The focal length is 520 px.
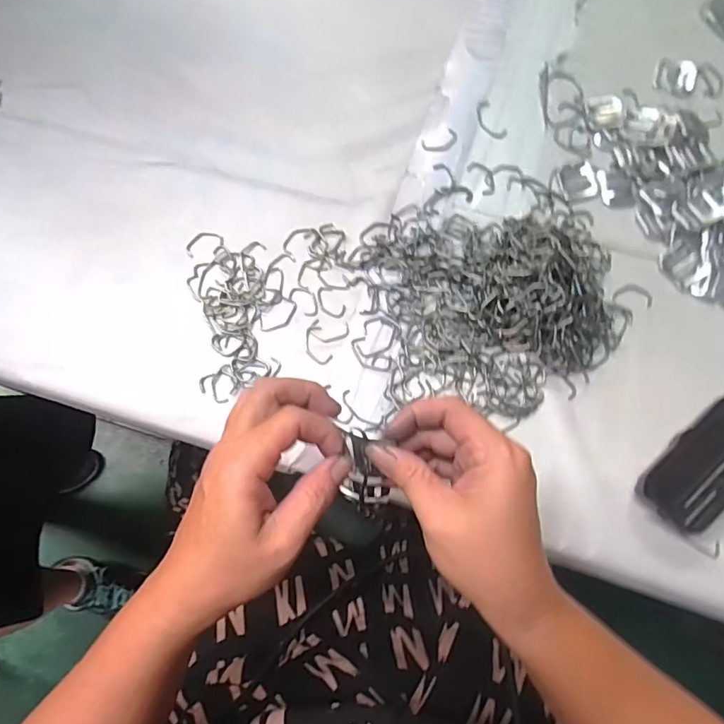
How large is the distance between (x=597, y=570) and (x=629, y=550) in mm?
28

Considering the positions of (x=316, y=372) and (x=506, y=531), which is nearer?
(x=506, y=531)

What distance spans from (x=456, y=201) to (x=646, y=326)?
7.52 inches

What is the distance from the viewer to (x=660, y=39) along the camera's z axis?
1.732 feet

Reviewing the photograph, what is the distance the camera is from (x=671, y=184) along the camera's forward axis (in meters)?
0.462

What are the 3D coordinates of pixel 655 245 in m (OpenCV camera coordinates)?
(0.250, -0.099, 0.453)

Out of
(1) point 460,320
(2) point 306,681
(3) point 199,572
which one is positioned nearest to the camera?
(3) point 199,572

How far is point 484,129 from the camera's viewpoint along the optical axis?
49.2 cm

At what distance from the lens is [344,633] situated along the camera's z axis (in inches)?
16.02

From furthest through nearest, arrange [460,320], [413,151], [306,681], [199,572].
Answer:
[413,151] → [460,320] → [306,681] → [199,572]

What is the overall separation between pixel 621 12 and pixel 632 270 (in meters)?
0.287

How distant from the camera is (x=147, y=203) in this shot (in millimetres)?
467

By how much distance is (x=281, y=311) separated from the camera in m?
0.437

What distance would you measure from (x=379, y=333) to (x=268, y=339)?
93 millimetres

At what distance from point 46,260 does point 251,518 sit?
35.4 cm

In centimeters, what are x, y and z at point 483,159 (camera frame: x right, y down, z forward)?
(11.0, -18.4, 48.2)

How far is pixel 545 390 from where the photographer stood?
0.415m

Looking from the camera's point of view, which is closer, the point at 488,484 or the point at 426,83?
the point at 488,484

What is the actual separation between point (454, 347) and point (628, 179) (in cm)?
22.7

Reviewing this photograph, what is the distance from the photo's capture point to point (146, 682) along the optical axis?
24.8 cm

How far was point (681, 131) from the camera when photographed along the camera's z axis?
47.8 cm

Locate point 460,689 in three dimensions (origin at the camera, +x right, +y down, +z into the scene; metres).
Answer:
(0.065, 0.217, 0.338)

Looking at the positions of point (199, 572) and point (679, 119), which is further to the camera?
point (679, 119)
